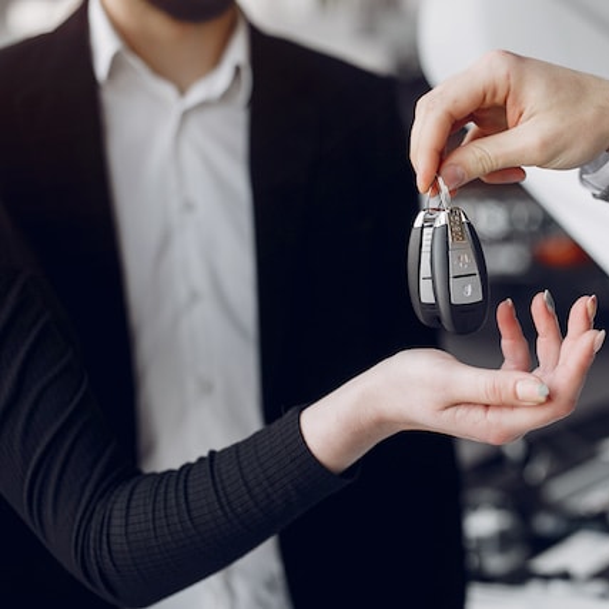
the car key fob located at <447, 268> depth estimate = 3.1 ft
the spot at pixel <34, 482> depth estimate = 3.5 ft
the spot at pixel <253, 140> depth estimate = 4.3 ft
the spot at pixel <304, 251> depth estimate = 4.3 ft
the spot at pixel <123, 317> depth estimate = 4.1 ft
